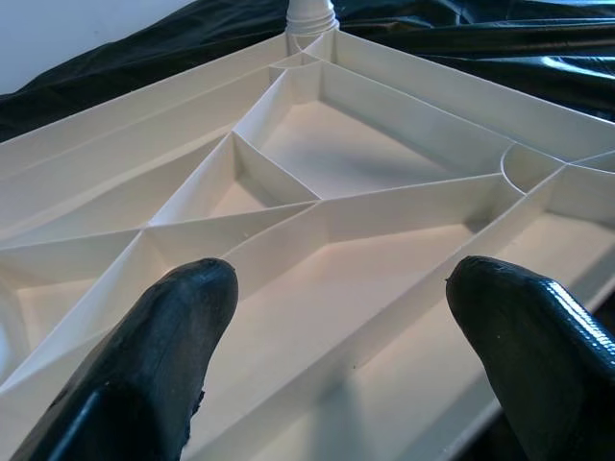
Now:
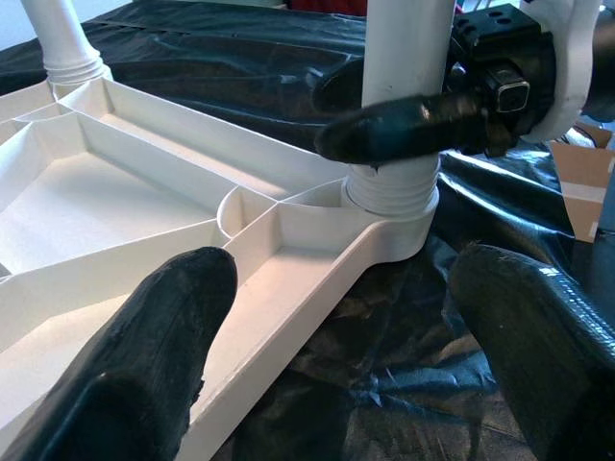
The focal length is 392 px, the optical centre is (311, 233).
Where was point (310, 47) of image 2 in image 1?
out of view
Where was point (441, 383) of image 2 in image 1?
out of view
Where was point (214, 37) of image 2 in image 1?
out of view
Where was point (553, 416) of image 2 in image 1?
on the gripper
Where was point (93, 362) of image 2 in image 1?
on the gripper
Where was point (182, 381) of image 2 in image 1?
on the gripper
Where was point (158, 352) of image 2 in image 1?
on the gripper
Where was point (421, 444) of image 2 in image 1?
out of view
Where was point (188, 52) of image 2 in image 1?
out of view
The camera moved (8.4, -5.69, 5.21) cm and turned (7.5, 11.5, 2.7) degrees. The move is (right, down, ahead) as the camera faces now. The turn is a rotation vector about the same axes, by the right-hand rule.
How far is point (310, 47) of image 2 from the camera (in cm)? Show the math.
Match in image 1: out of view, so can't triangulate
Estimated depth ≈ 46.8 cm
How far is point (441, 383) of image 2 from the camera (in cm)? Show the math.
Match in image 1: out of view, so can't triangulate
Estimated depth ≈ 17.9 cm
